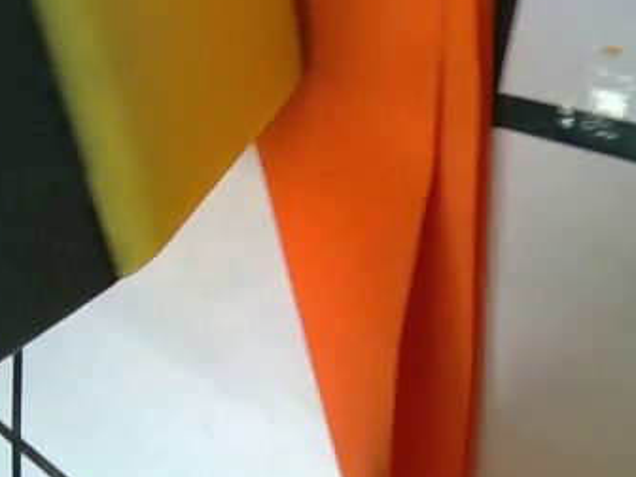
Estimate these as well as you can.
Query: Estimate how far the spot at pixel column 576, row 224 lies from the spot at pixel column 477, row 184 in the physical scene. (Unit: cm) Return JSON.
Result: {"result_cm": 1.2}
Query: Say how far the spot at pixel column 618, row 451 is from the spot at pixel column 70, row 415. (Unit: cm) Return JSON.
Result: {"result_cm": 11.6}
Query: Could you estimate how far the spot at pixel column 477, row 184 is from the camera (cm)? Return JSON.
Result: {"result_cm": 8.9}
